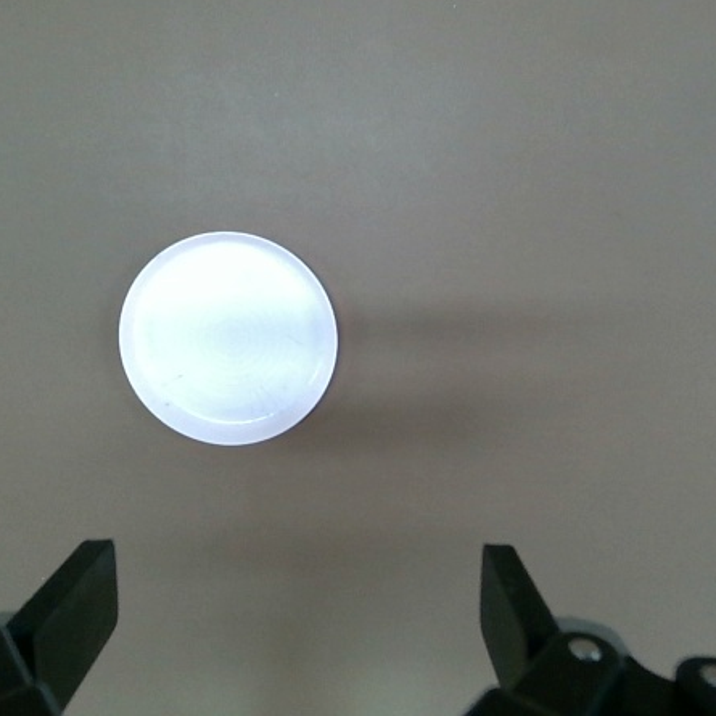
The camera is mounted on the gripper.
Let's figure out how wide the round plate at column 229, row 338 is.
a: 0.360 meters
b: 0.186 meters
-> b
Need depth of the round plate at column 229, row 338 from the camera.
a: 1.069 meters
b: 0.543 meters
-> b
